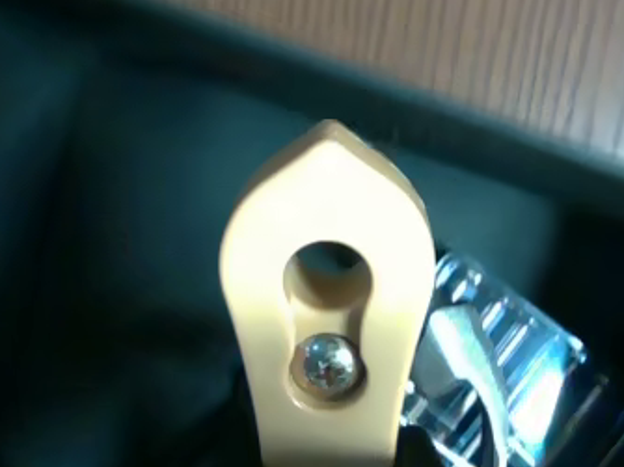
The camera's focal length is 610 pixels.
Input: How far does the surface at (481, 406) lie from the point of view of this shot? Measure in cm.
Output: 15.0 cm
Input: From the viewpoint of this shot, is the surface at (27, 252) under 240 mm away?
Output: yes
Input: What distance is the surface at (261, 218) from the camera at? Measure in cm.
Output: 7.4 cm
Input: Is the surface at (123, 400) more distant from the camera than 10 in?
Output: no
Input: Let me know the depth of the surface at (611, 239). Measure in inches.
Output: 6.7 in
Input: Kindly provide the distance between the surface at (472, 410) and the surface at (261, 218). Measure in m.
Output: 0.100 m
